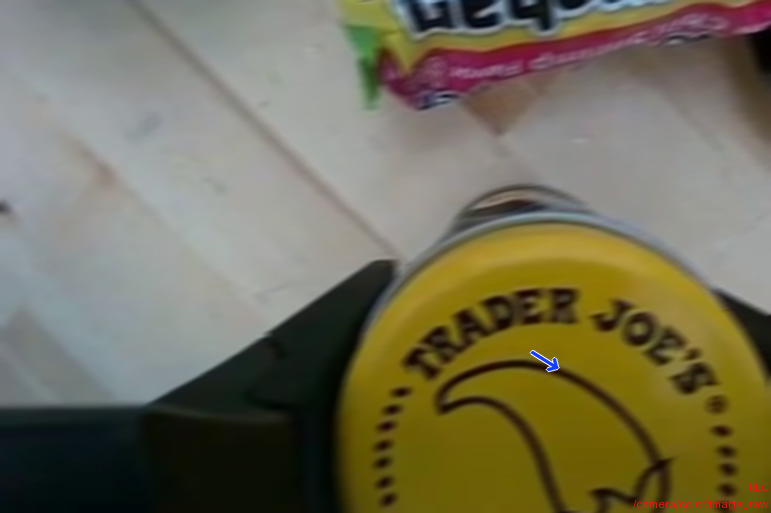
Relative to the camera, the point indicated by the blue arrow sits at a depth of 0.063 metres.
